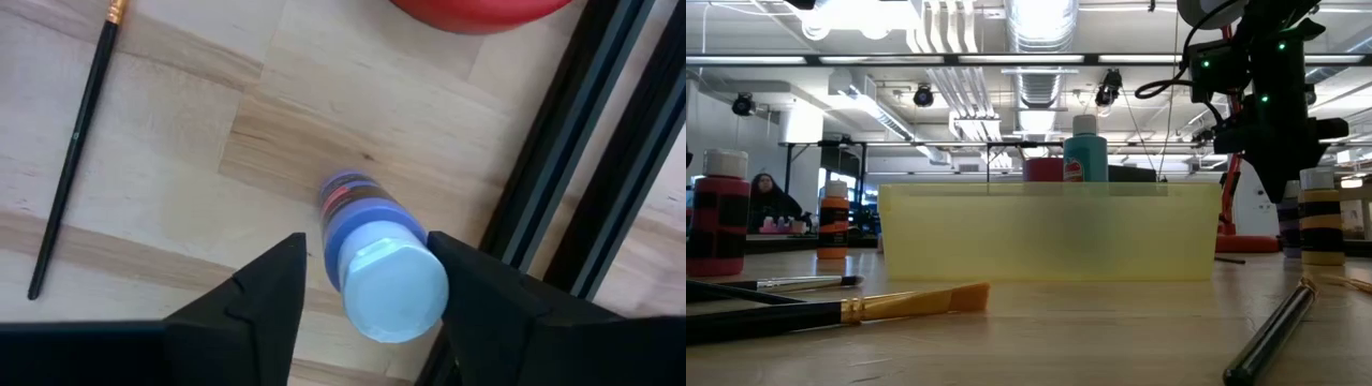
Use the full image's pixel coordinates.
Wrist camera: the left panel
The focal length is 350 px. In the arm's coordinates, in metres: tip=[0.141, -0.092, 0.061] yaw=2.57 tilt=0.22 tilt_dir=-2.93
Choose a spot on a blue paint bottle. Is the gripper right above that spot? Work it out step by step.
Blue paint bottle: pixel (354, 204)
Going straight down, the gripper lands at: (374, 249)
Gap right in the picture ≈ -0.006 m
Gap up in the picture ≈ 0.014 m
Picture right, in the arm's axes = (cos(yaw), sin(yaw)) = (cos(2.57), sin(2.57)) = (-0.841, 0.541)
Picture up, in the arm's axes = (-sin(yaw), cos(yaw)) = (-0.541, -0.841)
Move = gap right × picture right + gap up × picture up = -0.006 × (-0.841, 0.541) + 0.014 × (-0.541, -0.841) = (-0.003, -0.015) m
Goal = tip + move = (0.141, -0.092) + (-0.003, -0.015) = (0.138, -0.107) m
Distance to move = √((-0.003)² + (-0.015)²) = 0.015 m
Lined up (within 0.02 m)? 0.015 < 0.02, so yes
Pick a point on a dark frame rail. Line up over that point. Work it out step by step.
Dark frame rail: pixel (608, 188)
Going straight down, the gripper lands at: (374, 249)
Gap right in the picture ≈ 0.154 m
Gap up in the picture ≈ 0.001 m
Picture right, in the arm's axes = (cos(yaw), sin(yaw)) = (cos(2.57), sin(2.57)) = (-0.841, 0.541)
Picture up, in the arm's axes = (-sin(yaw), cos(yaw)) = (-0.541, -0.841)
Move = gap right × picture right + gap up × picture up = 0.154 × (-0.841, 0.541) + 0.001 × (-0.541, -0.841) = (-0.130, 0.082) m
Goal = tip + move = (0.141, -0.092) + (-0.130, 0.082) = (0.011, -0.010) m
Distance to move = √((-0.130)² + 0.082²) = 0.154 m
Lined up before moving (within 0.02 m)? 0.154 ≥ 0.02, so no
